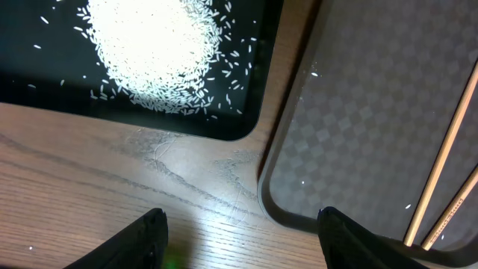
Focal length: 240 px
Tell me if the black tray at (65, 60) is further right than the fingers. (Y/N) N
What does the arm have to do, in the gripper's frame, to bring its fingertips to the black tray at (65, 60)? left by 15.9 centimetres, up by 3.7 centimetres and forward by 15.5 centimetres
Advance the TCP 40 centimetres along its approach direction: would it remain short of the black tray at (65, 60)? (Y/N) N
